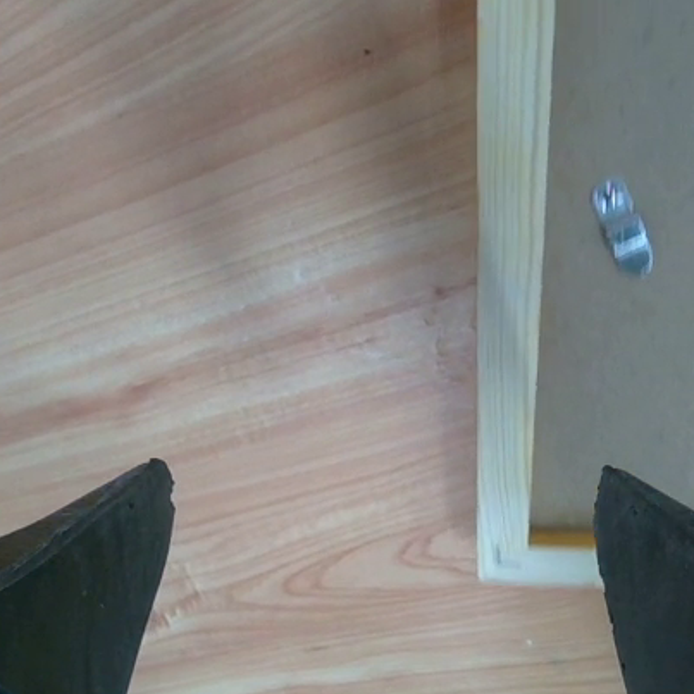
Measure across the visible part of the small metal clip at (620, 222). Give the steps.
Actual size ≈ 2.4 cm
Endpoints: (602, 184), (644, 274)
Apparent size = sqrt((644 - 602)^2 + (274 - 184)^2) = 99 px
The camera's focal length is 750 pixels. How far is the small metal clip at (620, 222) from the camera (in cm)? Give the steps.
Distance = focal length * actual size / apparent size = 750 * 2.4 / 99 = 18.2 cm
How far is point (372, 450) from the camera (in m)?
0.218
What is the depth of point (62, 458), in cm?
23.2
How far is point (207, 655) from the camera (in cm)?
27.4
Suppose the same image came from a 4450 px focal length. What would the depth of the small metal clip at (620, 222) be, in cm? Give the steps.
Distance = focal length * actual size / apparent size = 4450 * 2.4 / 99 = 107.9 cm
